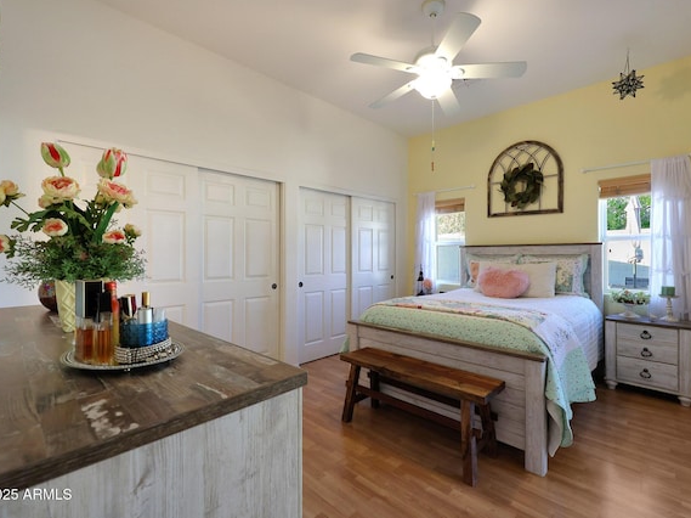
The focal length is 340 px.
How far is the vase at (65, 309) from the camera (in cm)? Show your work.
Edge pixels: (65, 280), (65, 332)
Actual size: about 18.7 cm
Size in pixels = 332 - 280 = 52 px
Depth = focal length * actual size / size in pixels = 340 * 18.7 / 52 = 122.3 cm
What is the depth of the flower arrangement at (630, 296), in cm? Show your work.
Edge pixels: (611, 294), (649, 299)
Actual size: about 34.3 cm
Size in pixels = sqrt((649 - 611)^2 + (299 - 294)^2) = 38 px
Depth = focal length * actual size / size in pixels = 340 * 34.3 / 38 = 306.9 cm
